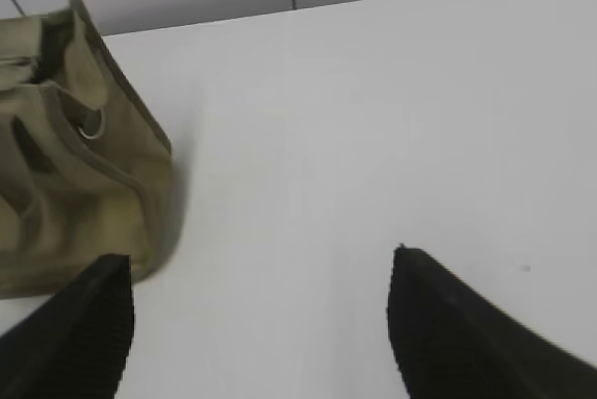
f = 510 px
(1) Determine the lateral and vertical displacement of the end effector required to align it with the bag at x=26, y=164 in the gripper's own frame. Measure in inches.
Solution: It's 6.3in left and 2.4in down.
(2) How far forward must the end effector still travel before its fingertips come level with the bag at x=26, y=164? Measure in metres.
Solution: 0.237m from the fingertips.
